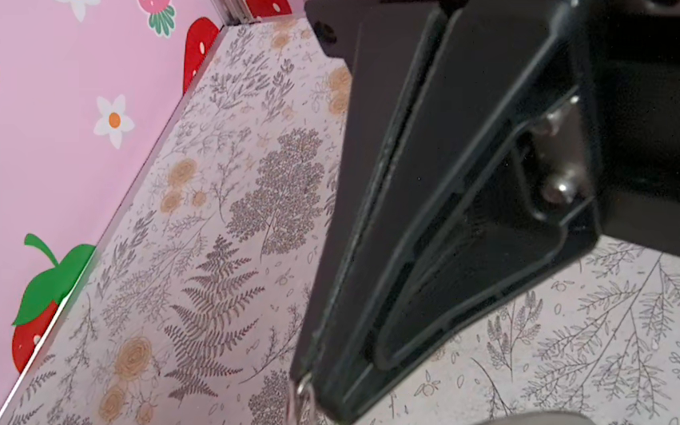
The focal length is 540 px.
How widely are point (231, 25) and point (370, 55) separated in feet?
2.520

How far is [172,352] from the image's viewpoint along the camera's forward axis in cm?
49.0

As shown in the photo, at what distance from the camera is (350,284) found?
0.345ft

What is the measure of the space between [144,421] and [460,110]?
44.8 cm

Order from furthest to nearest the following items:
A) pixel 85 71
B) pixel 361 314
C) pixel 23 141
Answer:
pixel 85 71
pixel 23 141
pixel 361 314

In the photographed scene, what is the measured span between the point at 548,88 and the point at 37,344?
2.045 ft

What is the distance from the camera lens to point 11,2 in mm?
516

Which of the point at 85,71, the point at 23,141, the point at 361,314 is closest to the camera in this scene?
the point at 361,314

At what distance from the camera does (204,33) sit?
2.582ft

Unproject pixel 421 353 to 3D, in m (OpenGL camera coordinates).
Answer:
(0.017, -0.028, -0.119)

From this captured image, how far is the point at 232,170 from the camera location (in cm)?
60.2

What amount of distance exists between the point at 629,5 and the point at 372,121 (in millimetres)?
53

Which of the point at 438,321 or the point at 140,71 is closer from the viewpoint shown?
the point at 438,321

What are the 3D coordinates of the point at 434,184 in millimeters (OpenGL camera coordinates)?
(17, 5, -101)

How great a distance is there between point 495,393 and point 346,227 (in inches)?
12.59

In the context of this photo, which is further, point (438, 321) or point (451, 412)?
point (451, 412)

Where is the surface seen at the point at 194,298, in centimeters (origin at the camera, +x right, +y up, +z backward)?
(-14.5, -7.8, -51.8)

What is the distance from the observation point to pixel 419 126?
0.105 metres

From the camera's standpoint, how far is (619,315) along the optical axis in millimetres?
394

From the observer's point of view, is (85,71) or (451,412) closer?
(451,412)

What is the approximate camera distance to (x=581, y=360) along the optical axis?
385 mm

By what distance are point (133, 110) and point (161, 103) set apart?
0.176 feet

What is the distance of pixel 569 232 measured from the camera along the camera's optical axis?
13.6 centimetres
